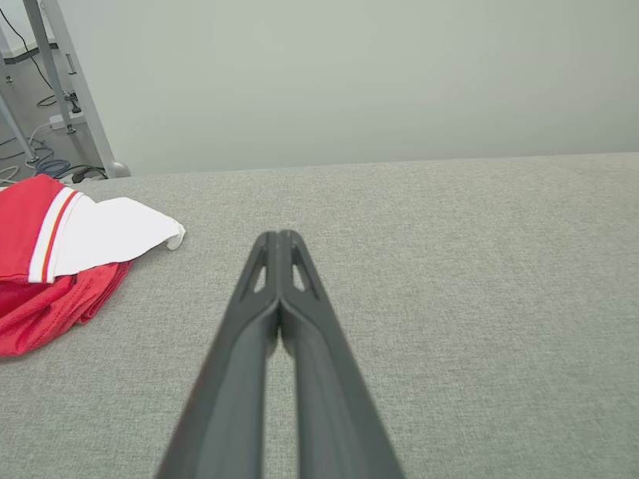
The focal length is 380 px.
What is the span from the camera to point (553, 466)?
0.215 meters

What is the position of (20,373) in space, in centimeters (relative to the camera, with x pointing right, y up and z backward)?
(-20.6, -9.4, -23.6)

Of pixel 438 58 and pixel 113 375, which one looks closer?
pixel 113 375

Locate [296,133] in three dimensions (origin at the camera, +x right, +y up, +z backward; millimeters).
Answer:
(-42, 191, -672)

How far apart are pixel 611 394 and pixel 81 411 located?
0.317m

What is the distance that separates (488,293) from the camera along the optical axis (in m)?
0.297

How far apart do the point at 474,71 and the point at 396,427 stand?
1.844 feet

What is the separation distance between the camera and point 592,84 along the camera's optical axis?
2.039 feet

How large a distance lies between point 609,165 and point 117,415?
549 mm

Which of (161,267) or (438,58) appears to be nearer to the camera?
(161,267)

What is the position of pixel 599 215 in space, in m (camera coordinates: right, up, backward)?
(0.251, 0.022, -0.373)

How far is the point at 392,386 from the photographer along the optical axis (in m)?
0.242

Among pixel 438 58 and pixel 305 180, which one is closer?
pixel 305 180

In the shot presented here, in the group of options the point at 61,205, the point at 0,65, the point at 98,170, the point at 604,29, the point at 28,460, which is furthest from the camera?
the point at 0,65

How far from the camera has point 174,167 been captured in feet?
2.349

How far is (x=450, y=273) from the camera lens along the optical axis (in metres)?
0.311

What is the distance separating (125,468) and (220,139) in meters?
0.576

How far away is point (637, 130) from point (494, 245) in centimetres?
54.0

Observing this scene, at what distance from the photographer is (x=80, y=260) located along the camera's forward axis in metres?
0.277

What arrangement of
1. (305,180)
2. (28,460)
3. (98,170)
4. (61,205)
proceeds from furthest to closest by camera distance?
(98,170)
(305,180)
(61,205)
(28,460)

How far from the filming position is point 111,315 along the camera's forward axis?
10.81 inches

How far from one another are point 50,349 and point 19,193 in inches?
5.73

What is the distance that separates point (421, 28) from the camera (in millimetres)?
561
